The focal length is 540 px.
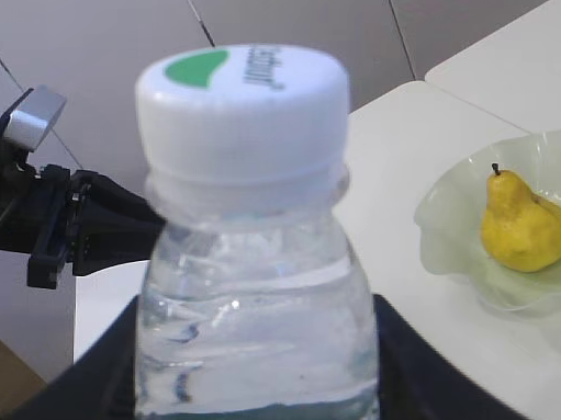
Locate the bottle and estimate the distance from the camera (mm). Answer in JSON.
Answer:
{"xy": [255, 315], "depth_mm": 102}

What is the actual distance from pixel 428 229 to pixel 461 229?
0.037 m

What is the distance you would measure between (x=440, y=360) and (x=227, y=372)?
3.7cm

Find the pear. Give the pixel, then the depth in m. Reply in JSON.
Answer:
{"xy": [525, 225], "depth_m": 0.474}

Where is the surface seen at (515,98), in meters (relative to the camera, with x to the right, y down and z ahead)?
(0.308, -0.147, 0.722)

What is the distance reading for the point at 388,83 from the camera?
1330 millimetres

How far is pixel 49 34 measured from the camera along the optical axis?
105.6 cm

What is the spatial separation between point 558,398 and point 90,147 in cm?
104.1

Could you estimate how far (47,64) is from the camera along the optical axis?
3.547ft

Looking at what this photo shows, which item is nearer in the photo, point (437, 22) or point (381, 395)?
point (381, 395)

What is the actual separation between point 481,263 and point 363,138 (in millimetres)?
334

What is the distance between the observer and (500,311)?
48.7cm

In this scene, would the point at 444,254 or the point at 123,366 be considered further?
the point at 444,254

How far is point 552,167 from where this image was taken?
0.548 m

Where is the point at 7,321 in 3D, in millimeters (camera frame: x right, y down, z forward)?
(-664, 272, 1304)

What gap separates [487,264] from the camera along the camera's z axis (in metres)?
0.523

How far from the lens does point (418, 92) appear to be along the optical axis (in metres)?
0.847

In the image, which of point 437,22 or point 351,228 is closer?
point 351,228

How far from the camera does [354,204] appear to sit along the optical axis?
69.7 cm
